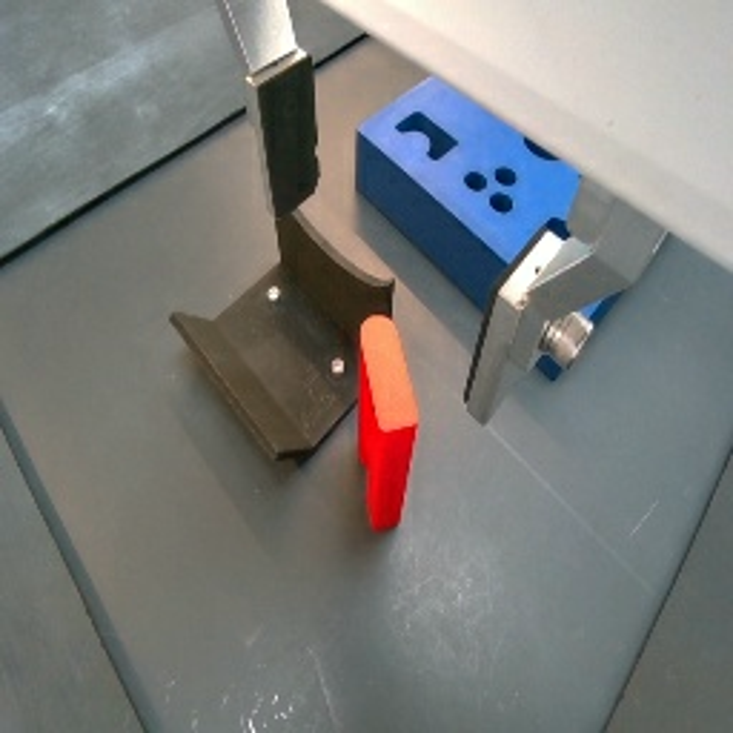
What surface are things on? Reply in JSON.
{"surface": "flat, scuffed panel", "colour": "grey"}

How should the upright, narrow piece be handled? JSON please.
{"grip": "pinch its two broad flat sides", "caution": "avoid bumping the dark bracket beside it"}

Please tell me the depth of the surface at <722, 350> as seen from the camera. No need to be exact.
It's about 356 millimetres away.

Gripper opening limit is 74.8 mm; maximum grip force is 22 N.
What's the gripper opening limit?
74.8 mm

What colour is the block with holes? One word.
Blue

